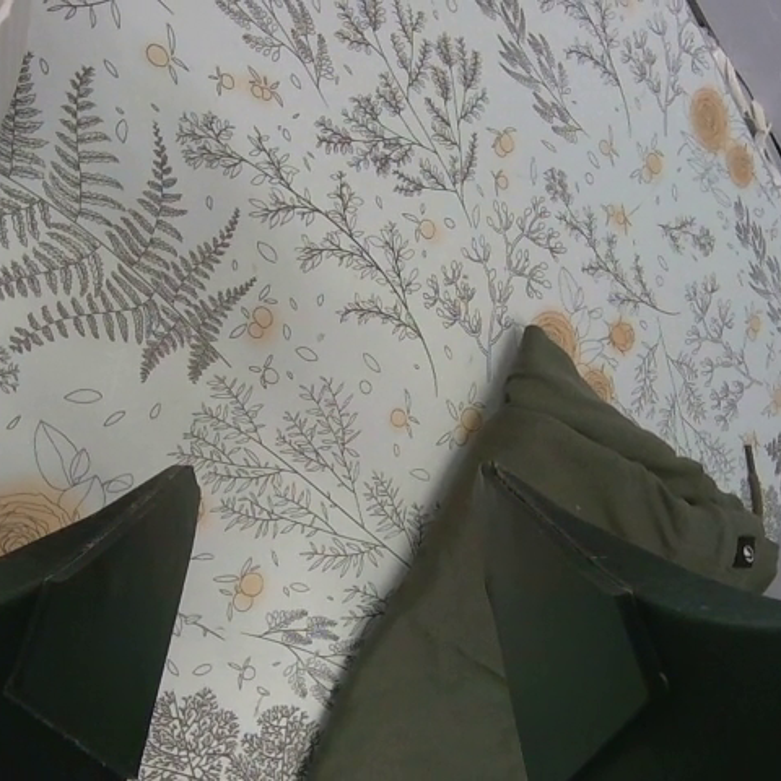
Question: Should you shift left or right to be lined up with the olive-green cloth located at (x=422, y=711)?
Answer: Right

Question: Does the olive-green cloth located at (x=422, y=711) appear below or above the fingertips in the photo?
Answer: Below

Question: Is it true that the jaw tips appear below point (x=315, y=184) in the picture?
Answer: Yes

